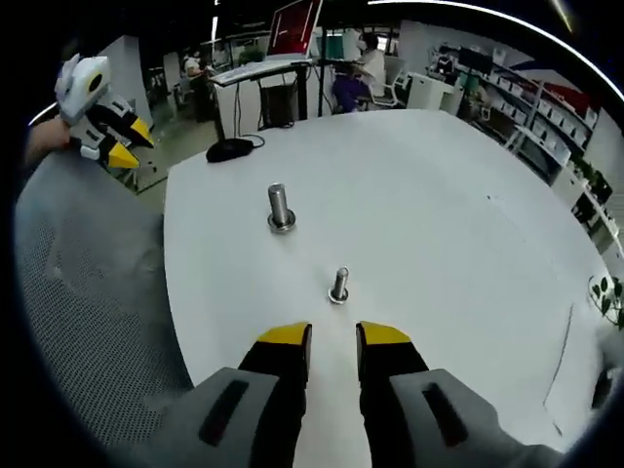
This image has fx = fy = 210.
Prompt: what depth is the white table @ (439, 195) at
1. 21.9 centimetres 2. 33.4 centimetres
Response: 2

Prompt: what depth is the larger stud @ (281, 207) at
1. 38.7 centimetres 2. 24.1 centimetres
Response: 2

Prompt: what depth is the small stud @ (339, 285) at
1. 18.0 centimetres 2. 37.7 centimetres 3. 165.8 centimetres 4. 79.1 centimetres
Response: 1

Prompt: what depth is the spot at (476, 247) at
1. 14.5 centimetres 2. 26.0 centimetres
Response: 2

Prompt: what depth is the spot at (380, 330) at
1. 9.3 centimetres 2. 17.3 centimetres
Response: 1

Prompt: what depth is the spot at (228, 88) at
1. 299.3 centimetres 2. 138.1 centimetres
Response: 2

